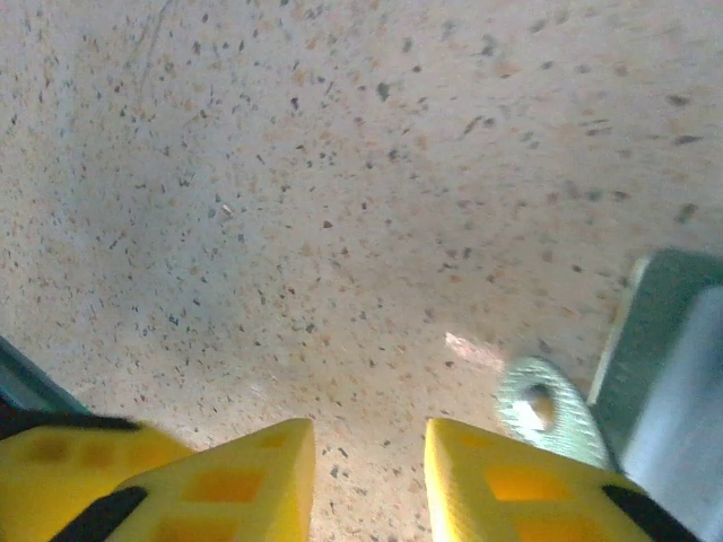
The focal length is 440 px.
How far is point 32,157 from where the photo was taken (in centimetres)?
19.8

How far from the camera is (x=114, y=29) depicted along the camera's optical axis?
0.501 feet

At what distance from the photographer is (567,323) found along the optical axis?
0.10 m

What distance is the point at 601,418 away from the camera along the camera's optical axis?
106mm

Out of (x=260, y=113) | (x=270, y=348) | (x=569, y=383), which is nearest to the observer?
(x=569, y=383)

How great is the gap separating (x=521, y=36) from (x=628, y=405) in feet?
0.28

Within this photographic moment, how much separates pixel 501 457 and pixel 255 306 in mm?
103

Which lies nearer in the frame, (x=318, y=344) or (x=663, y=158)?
(x=663, y=158)

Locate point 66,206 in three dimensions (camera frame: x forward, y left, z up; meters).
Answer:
(0.195, 0.132, 0.031)

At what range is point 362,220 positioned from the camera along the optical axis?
12.5 centimetres

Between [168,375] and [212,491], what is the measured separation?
0.433 ft

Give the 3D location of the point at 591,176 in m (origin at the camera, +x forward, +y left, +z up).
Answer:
(0.095, -0.049, 0.021)

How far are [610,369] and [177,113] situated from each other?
0.15m

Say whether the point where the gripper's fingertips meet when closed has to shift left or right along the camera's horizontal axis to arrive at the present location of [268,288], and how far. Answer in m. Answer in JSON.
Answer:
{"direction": "left", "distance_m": 0.033}

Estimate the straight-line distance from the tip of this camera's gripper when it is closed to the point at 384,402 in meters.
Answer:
0.04

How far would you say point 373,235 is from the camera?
4.89 inches

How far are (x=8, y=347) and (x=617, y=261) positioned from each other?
31.5 cm

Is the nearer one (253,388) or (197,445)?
(253,388)

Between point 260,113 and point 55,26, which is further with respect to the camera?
point 55,26

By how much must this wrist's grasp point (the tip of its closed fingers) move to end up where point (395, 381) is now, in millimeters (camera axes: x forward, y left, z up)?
(40, -8, 3)

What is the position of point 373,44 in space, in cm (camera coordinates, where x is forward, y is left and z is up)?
(11.1, -0.3, 5.8)

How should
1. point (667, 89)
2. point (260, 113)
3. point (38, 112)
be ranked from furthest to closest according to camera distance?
point (38, 112) > point (260, 113) > point (667, 89)

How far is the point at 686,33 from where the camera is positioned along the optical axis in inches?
3.22

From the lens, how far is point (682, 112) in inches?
3.34

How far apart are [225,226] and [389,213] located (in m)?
0.06

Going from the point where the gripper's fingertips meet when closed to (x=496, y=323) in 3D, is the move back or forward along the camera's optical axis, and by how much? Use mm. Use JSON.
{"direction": "forward", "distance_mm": 21}

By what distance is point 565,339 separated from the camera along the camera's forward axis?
0.348 feet
